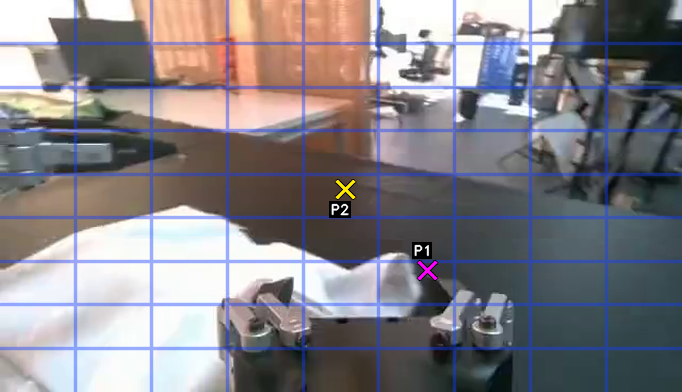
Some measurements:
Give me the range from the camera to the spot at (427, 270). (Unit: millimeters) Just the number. 351
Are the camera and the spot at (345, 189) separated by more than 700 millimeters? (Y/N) N
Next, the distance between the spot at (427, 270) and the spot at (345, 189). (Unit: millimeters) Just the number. 213
